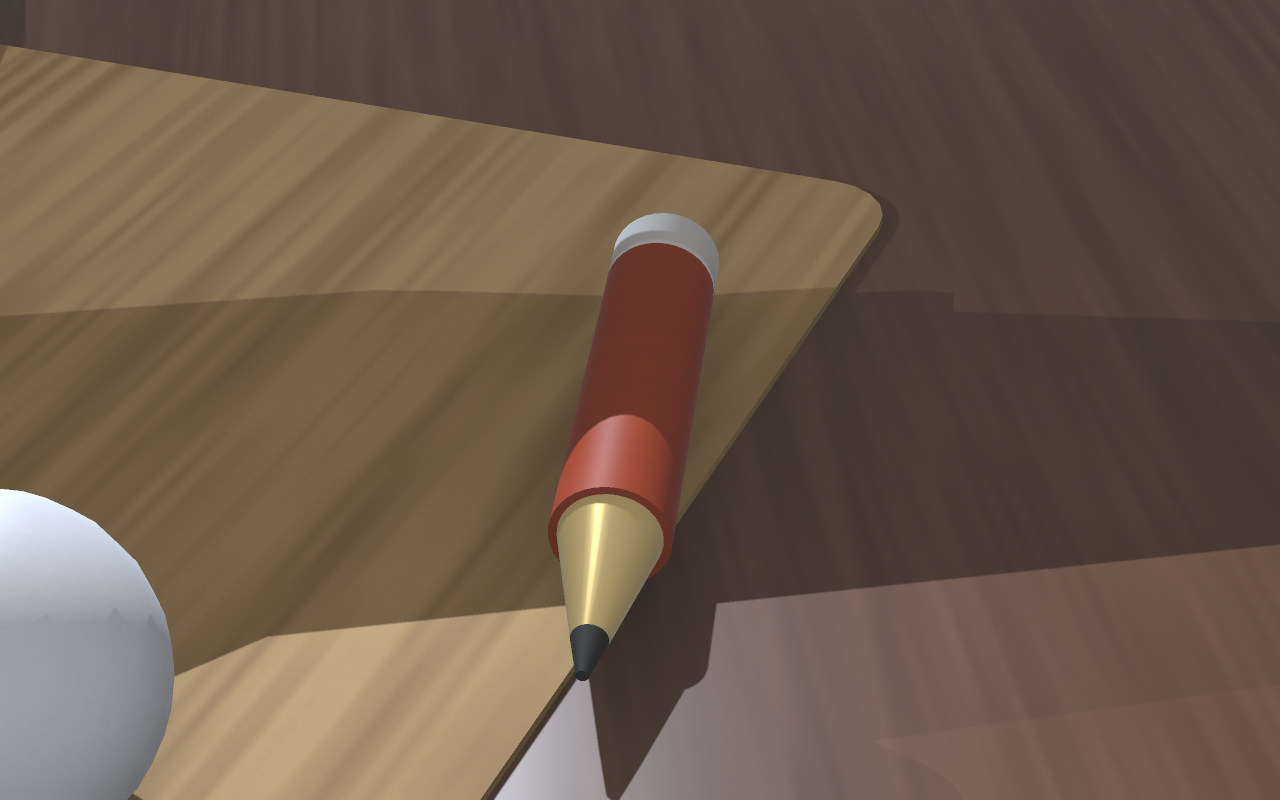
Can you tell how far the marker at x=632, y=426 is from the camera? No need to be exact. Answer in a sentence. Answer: Measured from the camera, the marker at x=632, y=426 is 31 centimeters away.
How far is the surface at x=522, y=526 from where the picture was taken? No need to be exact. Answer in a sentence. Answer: From the lens, the surface at x=522, y=526 is about 32 centimeters away.
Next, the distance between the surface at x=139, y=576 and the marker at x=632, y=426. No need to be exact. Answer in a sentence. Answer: The real-world distance between the surface at x=139, y=576 and the marker at x=632, y=426 is approximately 7 centimeters.
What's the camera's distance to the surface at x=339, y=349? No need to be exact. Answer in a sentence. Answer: From the viewpoint of this photo, the surface at x=339, y=349 is 36 centimeters away.
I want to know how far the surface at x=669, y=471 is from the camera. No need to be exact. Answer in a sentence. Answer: The surface at x=669, y=471 appears at a camera distance of 31 centimeters.
